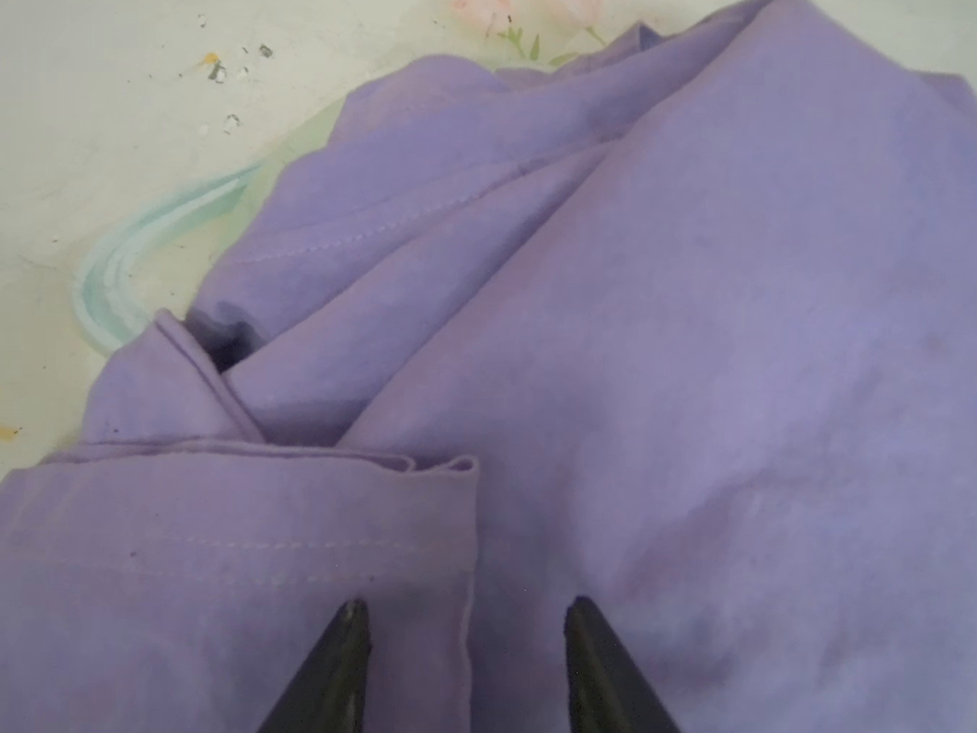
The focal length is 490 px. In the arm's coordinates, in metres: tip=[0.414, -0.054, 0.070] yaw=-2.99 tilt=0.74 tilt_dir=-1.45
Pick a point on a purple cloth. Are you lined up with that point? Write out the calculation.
Purple cloth: pixel (677, 275)
Spot straight below the gripper: (465, 634)
Gap right in the image ≈ 0.047 m
Gap up in the image ≈ 0.068 m
Image right, in the arm's axes = (cos(yaw), sin(yaw)) = (cos(-2.99), sin(-2.99)) = (-0.989, -0.151)
Image up, in the arm's axes = (-sin(yaw), cos(yaw)) = (0.151, -0.989)
Move = gap right * image right + gap up * image up = 0.047 * (-0.989, -0.151) + 0.068 * (0.151, -0.989) = (-0.036, -0.074) m
New position = tip + move = (0.414, -0.054) + (-0.036, -0.074) = (0.378, -0.128) m
Length of the move = sqrt((-0.036)^2 + (-0.074)^2) = 0.082 m
Lined up (within 0.02 m)? 0.082 >= 0.02, so no
